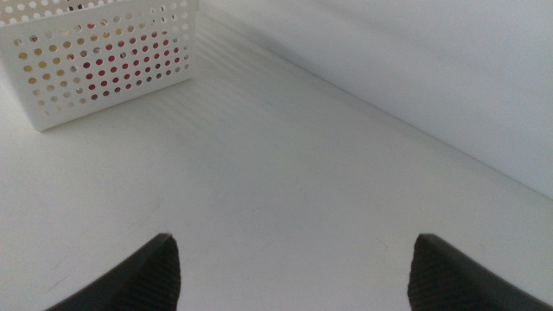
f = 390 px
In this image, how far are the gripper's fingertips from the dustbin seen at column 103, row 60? From the end effector fingertips to the dustbin seen at column 103, row 60 it is 44.8 cm.
